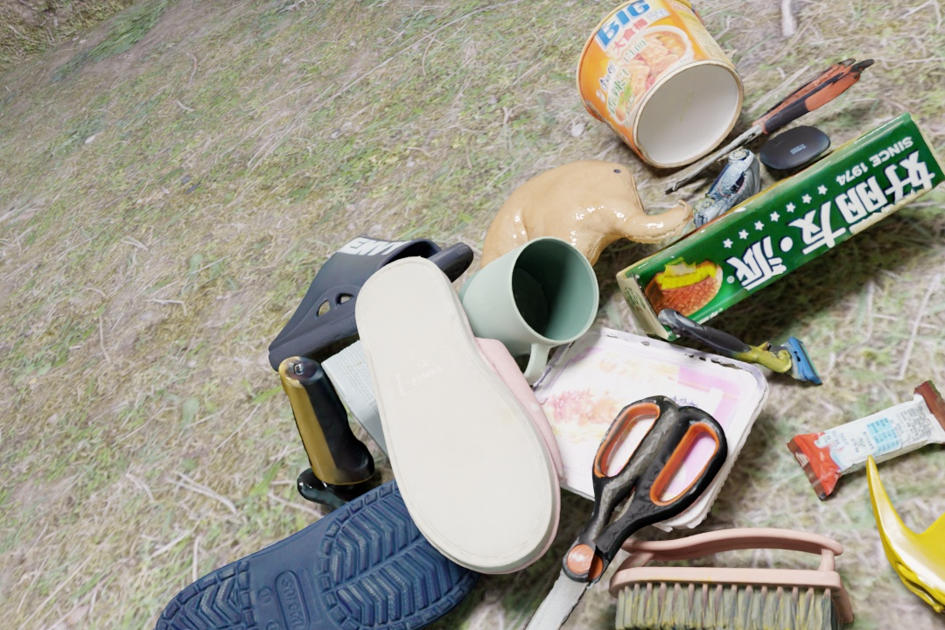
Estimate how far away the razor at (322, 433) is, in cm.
65.0
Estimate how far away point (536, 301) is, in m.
0.610
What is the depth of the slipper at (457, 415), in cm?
59.6
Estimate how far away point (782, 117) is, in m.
0.768
